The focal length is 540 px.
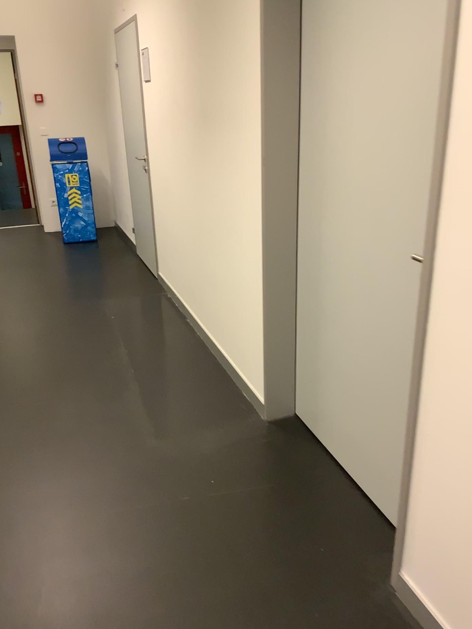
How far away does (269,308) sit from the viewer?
244 cm

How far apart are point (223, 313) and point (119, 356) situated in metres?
0.76

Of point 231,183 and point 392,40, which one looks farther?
point 231,183

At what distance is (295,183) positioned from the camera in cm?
222

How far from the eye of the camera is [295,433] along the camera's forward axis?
2518 mm

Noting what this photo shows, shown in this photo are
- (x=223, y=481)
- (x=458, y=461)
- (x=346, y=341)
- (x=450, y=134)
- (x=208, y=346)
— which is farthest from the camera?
(x=208, y=346)

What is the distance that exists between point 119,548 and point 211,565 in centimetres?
33

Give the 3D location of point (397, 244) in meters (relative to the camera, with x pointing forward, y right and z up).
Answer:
(1.66, 0.50, 0.22)

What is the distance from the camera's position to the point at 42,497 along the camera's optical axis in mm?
2133

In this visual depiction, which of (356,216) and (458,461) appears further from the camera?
(356,216)

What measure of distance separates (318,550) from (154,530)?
0.58m

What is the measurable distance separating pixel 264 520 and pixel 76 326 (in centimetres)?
224

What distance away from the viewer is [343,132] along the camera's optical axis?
1.85m

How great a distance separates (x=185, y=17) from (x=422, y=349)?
8.17 feet

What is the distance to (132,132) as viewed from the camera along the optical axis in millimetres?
4743

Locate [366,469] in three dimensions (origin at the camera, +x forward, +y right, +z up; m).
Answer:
(2.06, 0.49, -0.58)

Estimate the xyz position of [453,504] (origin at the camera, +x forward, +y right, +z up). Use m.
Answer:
(1.37, 0.55, -0.48)

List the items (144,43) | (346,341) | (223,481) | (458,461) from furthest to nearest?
(144,43)
(223,481)
(346,341)
(458,461)

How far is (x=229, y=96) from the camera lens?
2.42 meters

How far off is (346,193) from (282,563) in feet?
4.18

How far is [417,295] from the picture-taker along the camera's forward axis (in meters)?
1.54

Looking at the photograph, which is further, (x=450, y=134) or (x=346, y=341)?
(x=346, y=341)

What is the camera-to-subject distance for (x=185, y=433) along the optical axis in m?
2.54
